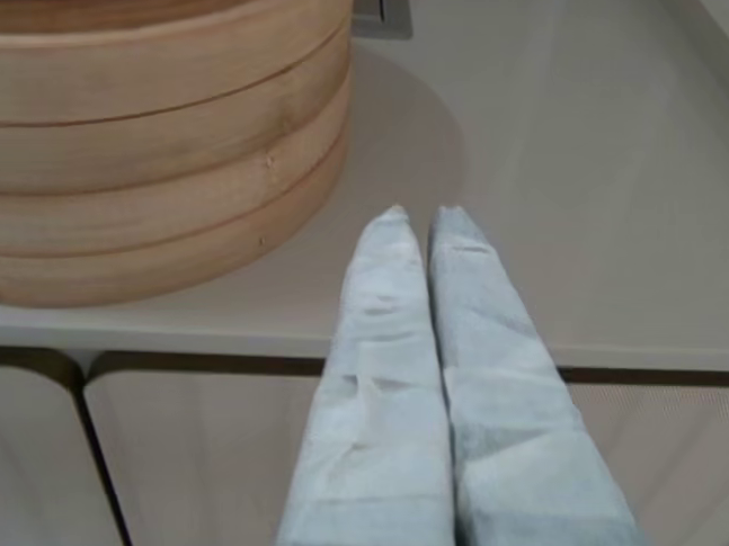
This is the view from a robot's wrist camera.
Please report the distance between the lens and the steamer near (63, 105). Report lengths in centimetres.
25.5 centimetres.
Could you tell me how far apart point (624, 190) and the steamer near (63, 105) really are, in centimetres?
30.2 centimetres.
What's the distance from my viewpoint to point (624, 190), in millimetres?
415 millimetres.
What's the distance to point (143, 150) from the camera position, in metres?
0.278 metres.
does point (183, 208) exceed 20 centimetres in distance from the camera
Yes.
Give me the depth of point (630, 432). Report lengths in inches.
15.0 inches.
